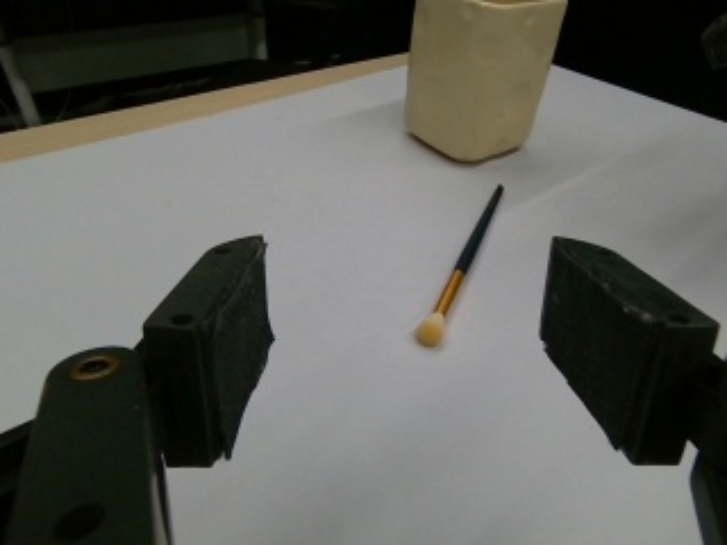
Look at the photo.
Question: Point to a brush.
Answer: (460, 271)

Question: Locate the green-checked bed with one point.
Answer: not in frame

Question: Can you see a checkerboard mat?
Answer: no

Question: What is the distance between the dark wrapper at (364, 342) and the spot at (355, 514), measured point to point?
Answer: dark wrapper not visible

